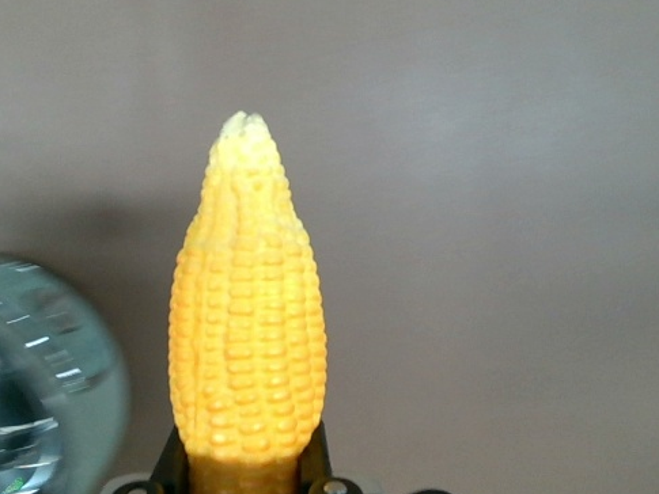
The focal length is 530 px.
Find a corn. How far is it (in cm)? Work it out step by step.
Pixel: (246, 312)
Edges: (170, 344), (325, 344)
Size in pixels = 325 - 170 = 155 px
True size ~ 4.1 cm
Depth = focal length * true size / size in pixels = 530 * 4.1 / 155 = 14.0 cm
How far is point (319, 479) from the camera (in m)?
0.121
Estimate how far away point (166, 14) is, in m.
0.429
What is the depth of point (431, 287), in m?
0.470
